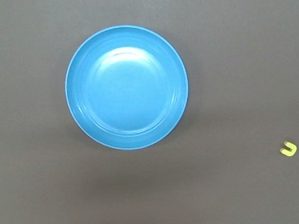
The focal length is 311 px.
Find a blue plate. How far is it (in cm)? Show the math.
Pixel: (127, 86)
Opposite edges: (126, 25), (126, 149)
Size in pixels = 149 - 25 = 124 px
Physical size ≈ 19.7 cm
Depth = focal length * physical size / size in pixels = 311 * 19.7 / 124 = 49.4 cm
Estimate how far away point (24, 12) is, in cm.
48.1
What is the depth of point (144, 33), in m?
0.477
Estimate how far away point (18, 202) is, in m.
0.580
